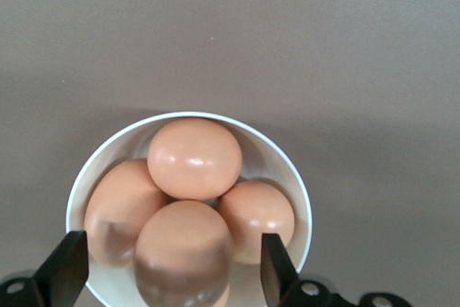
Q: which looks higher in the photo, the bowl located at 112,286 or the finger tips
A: In the photo, the finger tips appear higher than the bowl located at 112,286.
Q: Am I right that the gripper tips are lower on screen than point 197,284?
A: No.
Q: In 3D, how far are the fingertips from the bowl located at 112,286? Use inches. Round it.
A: Approximately 2 in.
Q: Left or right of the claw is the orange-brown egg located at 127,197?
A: left
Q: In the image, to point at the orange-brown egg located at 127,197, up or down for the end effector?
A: Move the hand up.
